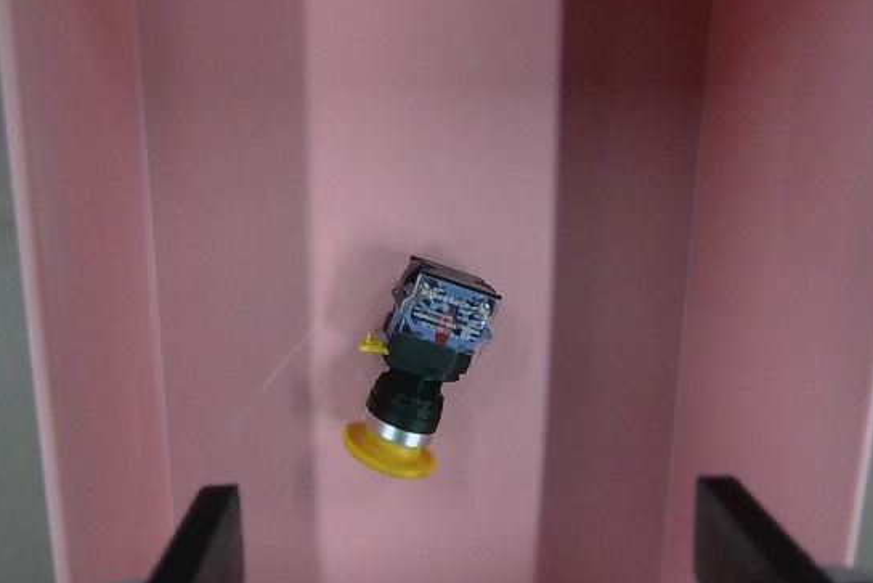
Q: Q: in the gripper's own frame, how should the end effector translate to align with the pink bin at (85, 244)? Use cm. Leave out the unit. Use signs: + is right and down.
A: [-10.7, -4.8]
Q: How far forward is the button at (424, 362), measured from the fingertips along where the gripper points? Use cm. Leave out the unit.
A: 11.6
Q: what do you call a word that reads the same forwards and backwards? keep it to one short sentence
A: it's called a palindrome.
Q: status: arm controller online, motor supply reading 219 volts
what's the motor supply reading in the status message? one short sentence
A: the motor supply is reading 219 volts.
Q: What lateral offset separates the button at (424, 362) from the gripper's fingertips? Use cm. Leave out the unit. Use signs: + is right.
A: -0.6
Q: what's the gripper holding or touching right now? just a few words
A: nothing, it's empty
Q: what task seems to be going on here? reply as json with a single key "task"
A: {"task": "picking a push-button switch out of a bin"}
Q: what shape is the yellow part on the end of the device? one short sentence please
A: it's a round, flattened mushroom-like cap.
